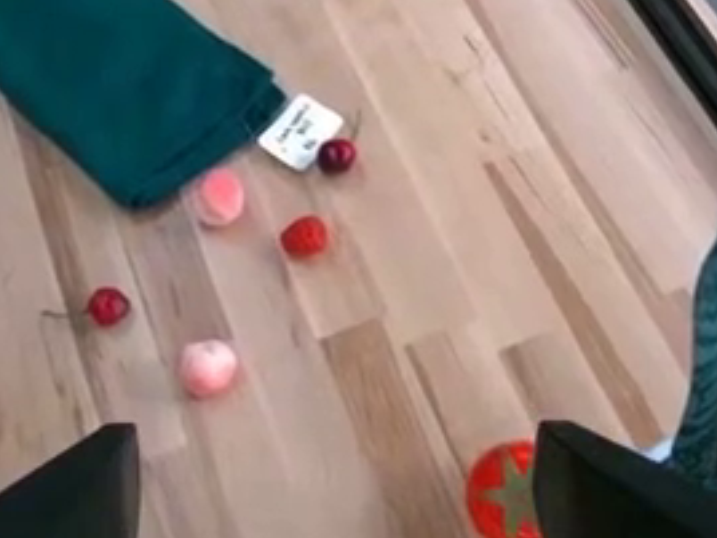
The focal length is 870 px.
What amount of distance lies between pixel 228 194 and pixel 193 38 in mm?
128

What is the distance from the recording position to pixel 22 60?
1.854 feet

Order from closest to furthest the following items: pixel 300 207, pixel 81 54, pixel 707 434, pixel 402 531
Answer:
1. pixel 707 434
2. pixel 402 531
3. pixel 300 207
4. pixel 81 54

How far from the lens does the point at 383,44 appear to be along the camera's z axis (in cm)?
58.8

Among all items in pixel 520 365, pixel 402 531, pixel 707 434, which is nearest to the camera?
pixel 707 434

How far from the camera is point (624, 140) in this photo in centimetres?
55.7

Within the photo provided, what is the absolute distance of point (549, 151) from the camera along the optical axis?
1.815 ft

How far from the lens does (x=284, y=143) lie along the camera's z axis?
0.547 m

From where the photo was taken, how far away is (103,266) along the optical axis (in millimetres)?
517

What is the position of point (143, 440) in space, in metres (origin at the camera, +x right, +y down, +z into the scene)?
(-0.121, 0.096, 0.471)

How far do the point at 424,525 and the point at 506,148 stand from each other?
0.779 ft

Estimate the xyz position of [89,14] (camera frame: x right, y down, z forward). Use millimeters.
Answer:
(-185, -174, 585)

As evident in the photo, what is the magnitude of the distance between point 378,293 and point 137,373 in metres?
0.147

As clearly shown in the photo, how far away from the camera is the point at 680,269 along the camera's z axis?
0.519 meters

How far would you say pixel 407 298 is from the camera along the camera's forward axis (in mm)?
510

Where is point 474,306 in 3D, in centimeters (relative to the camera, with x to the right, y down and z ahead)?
(6.5, 2.2, 50.8)

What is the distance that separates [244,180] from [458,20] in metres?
0.184

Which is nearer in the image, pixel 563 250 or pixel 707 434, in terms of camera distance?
pixel 707 434

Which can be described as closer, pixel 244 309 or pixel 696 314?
pixel 696 314

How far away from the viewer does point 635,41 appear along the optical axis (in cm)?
59.0

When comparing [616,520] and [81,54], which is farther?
[81,54]

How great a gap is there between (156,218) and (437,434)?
0.215 metres

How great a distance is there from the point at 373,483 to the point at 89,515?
39.5 cm
